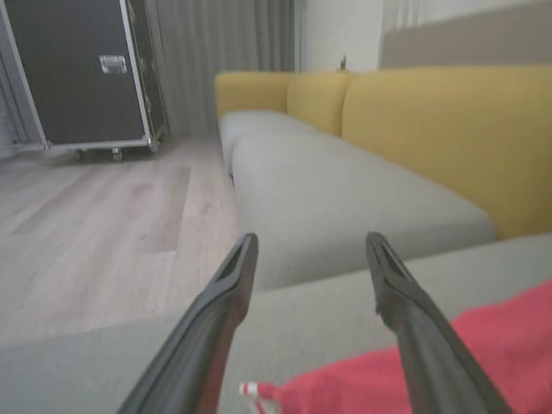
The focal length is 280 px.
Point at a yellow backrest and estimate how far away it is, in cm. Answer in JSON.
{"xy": [518, 134], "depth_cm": 65.6}
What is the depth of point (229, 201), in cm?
154.5
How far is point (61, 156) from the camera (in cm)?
228.1
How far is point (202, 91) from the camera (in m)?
3.108
